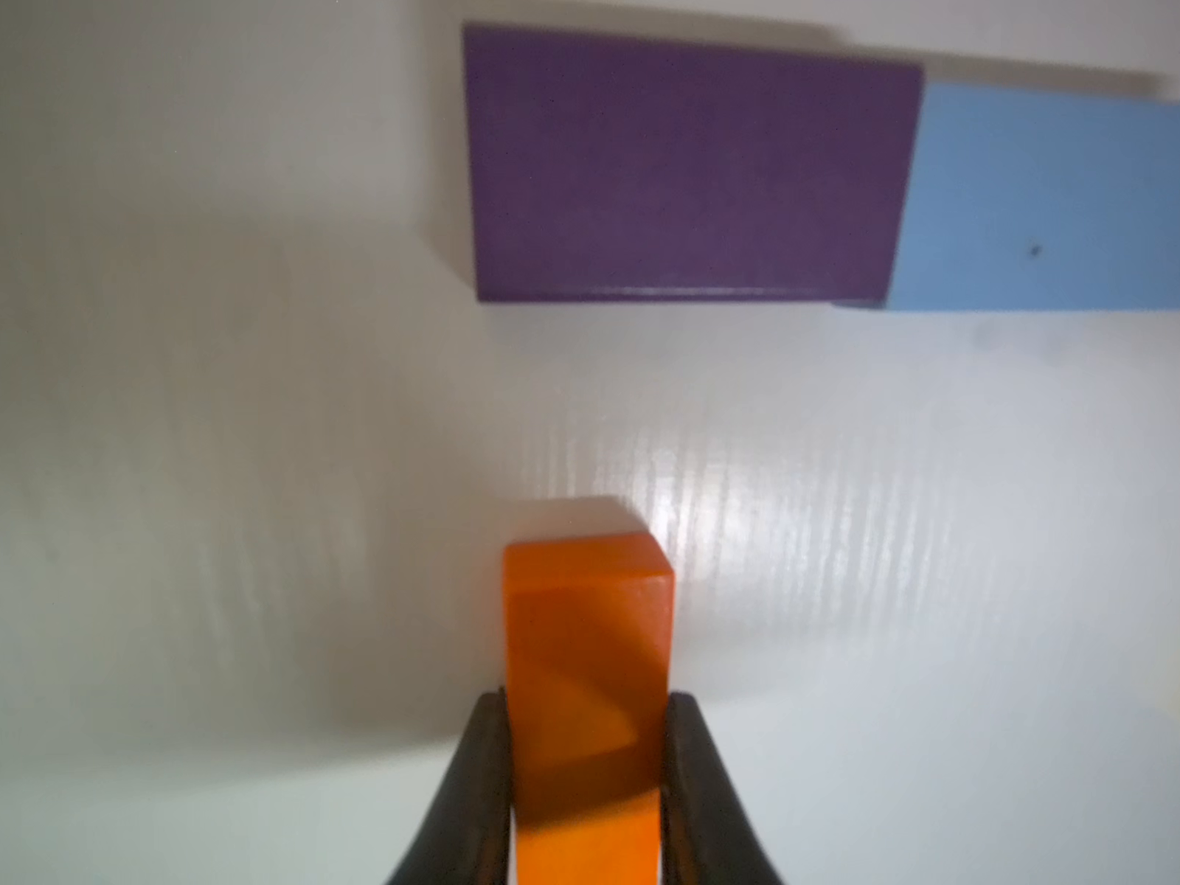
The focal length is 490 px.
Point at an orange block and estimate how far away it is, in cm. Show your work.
Position in the image: (585, 588)
Opposite edges: (508, 709), (665, 709)
Size in the image = 665 - 508 = 157 px
Actual size ≈ 2.5 cm
Depth = focal length * actual size / size in the image = 490 * 2.5 / 157 = 7.8 cm
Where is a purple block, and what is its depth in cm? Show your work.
Position in the image: (679, 170)
Opposite edges: (470, 161), (903, 198)
Size in the image = sqrt((903 - 470)^2 + (198 - 161)^2) = 435 px
Actual size ≈ 5.8 cm
Depth = focal length * actual size / size in the image = 490 * 5.8 / 435 = 6.5 cm
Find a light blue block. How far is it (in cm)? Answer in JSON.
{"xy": [1068, 195], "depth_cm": 7.2}
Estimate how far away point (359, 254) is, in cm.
7.2
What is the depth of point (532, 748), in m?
0.079
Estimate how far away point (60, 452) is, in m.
0.072
